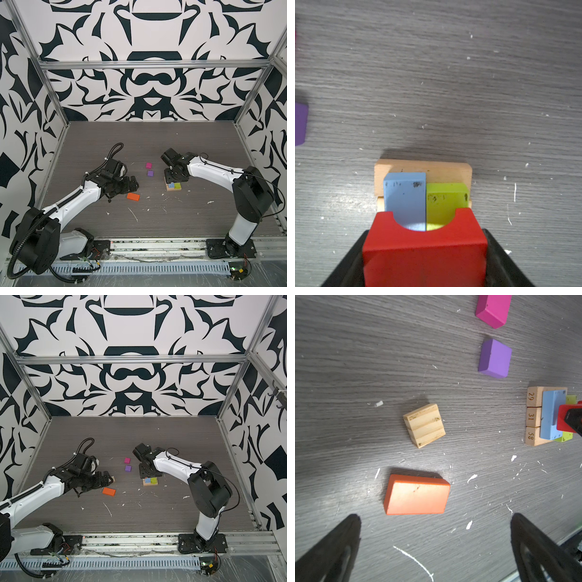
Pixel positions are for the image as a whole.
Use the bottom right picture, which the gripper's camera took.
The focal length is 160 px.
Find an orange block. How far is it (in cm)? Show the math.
Pixel: (416, 494)
Endpoints: (385, 494), (447, 499)
Apparent size = √((447 - 385)² + (499 - 494)²) = 62 px
Real size ≈ 6.3 cm
Distance = focal length × real size / apparent size = 160 × 6.3 / 62 = 16.3 cm
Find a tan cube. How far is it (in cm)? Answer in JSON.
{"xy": [424, 425], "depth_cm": 14.2}
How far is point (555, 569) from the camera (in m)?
0.061
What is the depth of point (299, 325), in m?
0.105
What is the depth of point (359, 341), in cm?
12.2
